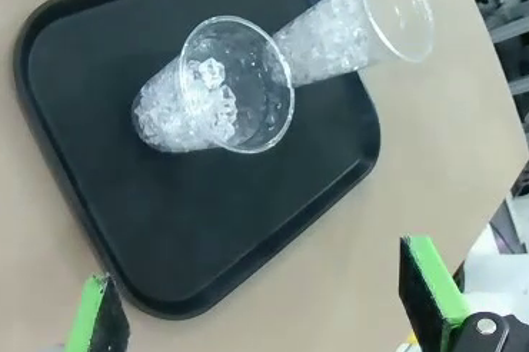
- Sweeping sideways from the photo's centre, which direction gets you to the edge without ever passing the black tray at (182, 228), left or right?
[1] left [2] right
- 2
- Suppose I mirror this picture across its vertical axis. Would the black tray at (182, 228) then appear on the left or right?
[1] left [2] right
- 2
